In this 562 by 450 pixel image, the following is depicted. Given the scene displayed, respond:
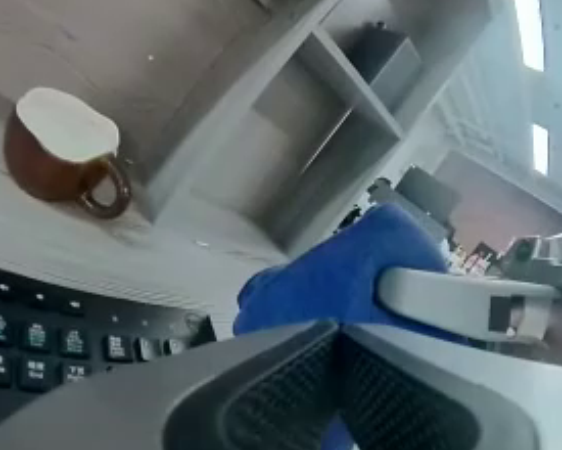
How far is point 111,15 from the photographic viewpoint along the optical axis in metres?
0.29

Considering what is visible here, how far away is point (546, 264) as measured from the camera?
0.500 feet

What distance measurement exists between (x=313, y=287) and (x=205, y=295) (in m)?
0.16

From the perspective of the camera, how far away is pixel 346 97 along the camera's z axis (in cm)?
46.7

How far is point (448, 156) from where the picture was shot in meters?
4.95

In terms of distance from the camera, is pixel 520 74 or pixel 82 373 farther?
pixel 520 74

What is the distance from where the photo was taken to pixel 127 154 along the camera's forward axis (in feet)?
1.32

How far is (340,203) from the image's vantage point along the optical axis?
0.50 meters

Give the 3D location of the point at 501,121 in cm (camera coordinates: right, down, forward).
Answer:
(309.4, -139.4, 346.4)

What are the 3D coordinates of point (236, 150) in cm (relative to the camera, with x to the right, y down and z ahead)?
(-7.3, -11.7, 48.2)

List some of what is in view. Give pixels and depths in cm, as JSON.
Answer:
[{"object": "cloth", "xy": [325, 281], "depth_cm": 17.7}]

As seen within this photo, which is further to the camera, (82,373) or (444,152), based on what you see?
(444,152)

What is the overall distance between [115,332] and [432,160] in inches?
223.99

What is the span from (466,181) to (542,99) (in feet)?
7.59

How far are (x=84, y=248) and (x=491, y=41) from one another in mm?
3604

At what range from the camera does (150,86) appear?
365 millimetres

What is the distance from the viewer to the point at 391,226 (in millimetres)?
190

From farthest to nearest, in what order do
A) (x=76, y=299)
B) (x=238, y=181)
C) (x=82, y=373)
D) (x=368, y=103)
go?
(x=238, y=181) > (x=368, y=103) > (x=76, y=299) > (x=82, y=373)
